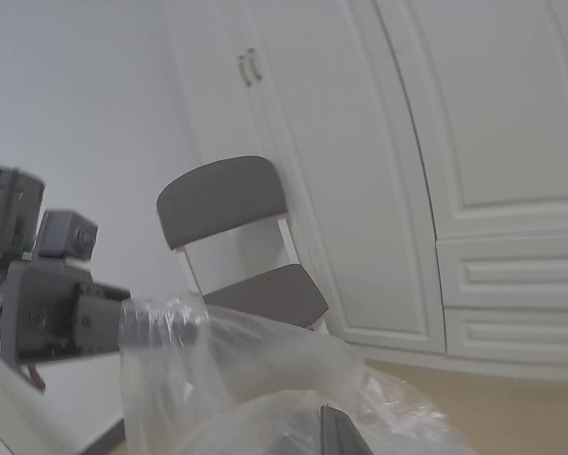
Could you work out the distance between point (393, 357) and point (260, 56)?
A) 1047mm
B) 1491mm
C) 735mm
A) 1047mm
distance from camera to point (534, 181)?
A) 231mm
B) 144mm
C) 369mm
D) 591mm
C) 369mm
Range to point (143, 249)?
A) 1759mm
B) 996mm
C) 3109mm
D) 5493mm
B) 996mm
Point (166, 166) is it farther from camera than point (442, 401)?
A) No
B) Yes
B) Yes
